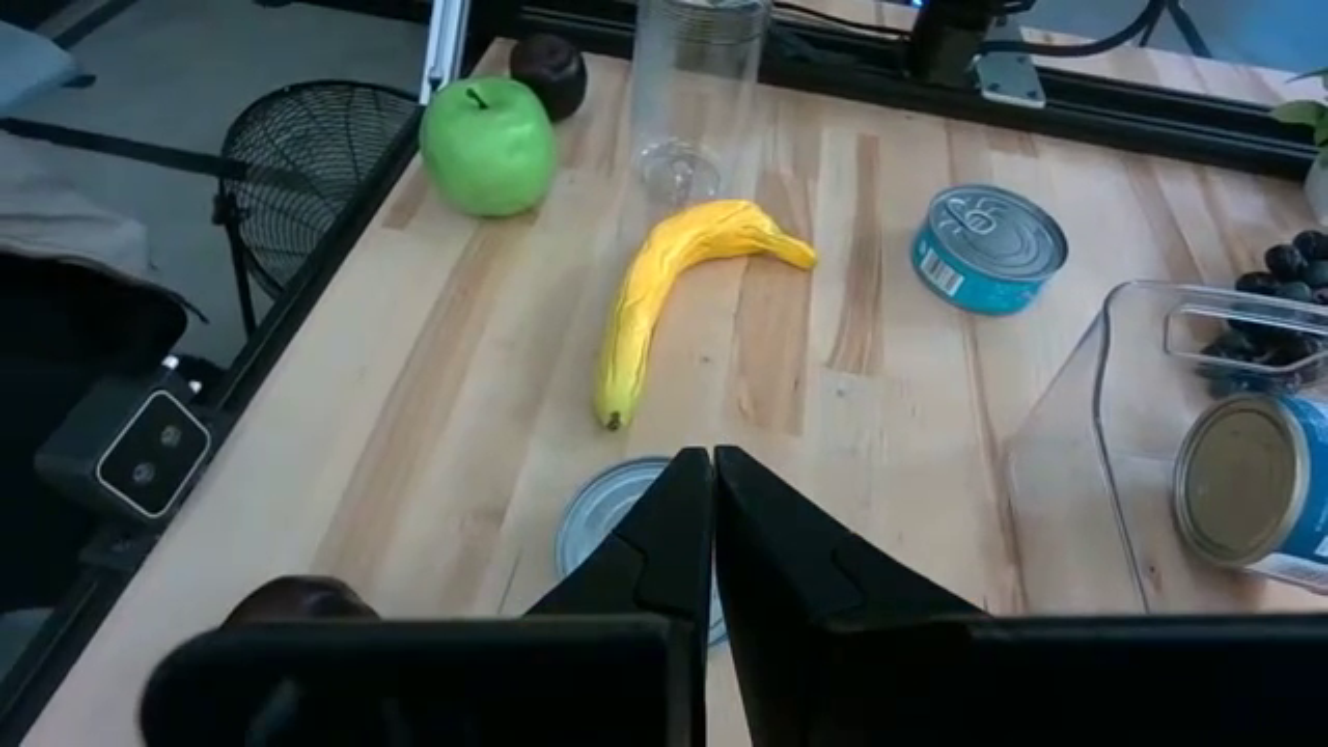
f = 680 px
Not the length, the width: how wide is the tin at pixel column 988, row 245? ~76 millimetres
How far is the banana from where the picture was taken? ~398 millimetres
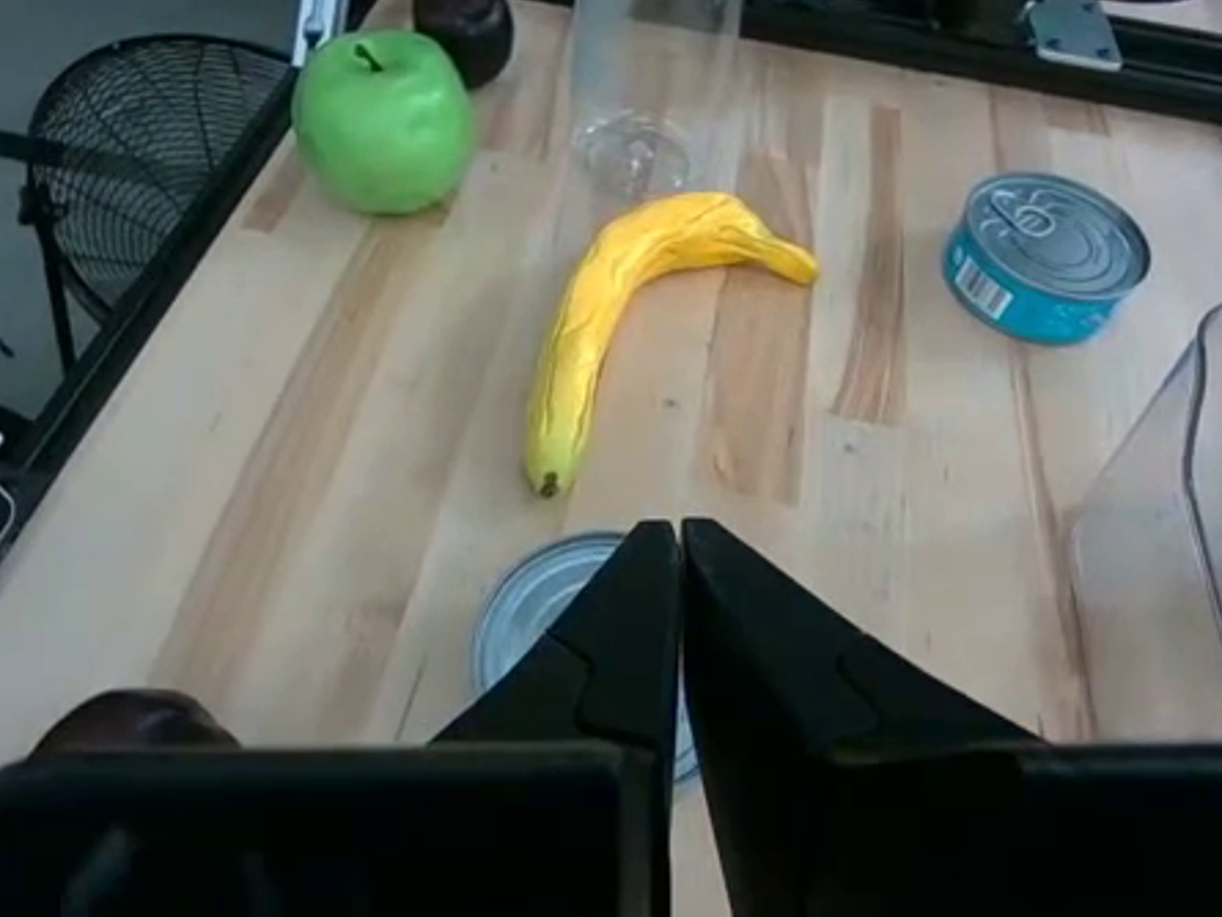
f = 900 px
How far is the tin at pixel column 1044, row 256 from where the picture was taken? ~402 millimetres
